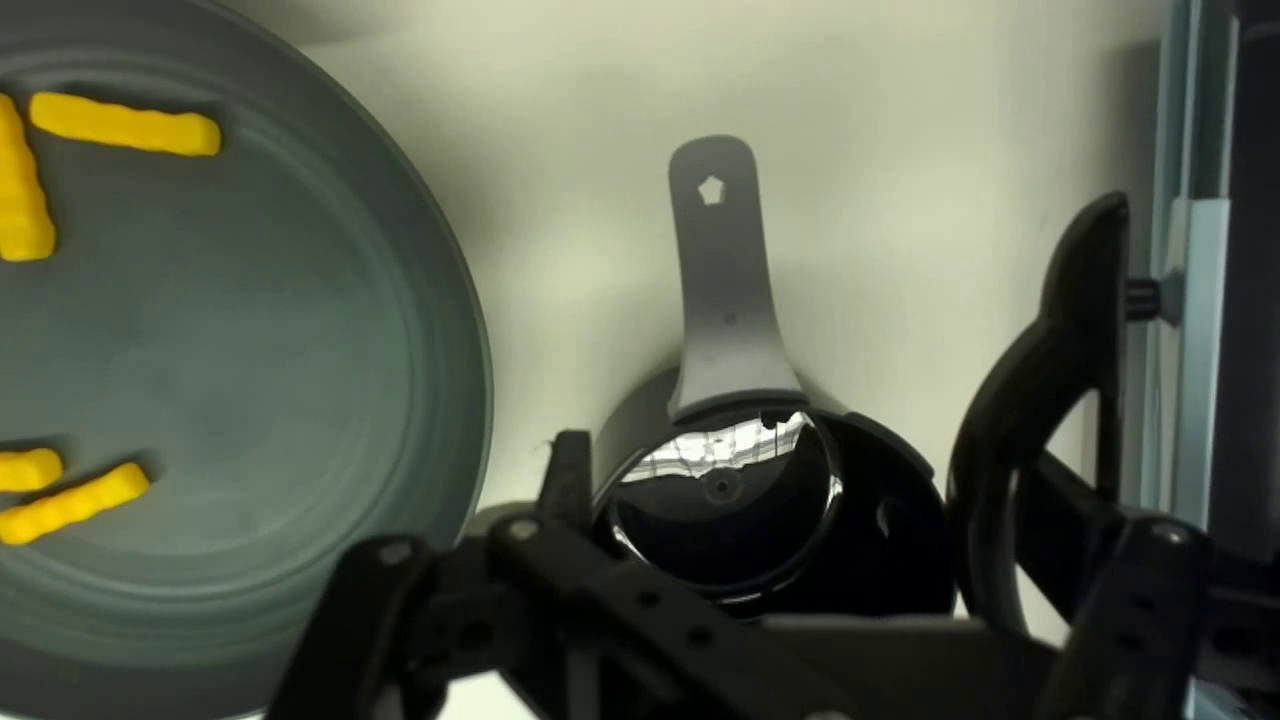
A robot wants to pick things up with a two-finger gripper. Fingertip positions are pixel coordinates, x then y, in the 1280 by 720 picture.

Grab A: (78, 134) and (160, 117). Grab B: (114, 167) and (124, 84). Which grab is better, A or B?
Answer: B

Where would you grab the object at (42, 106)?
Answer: [[132, 172], [136, 82]]

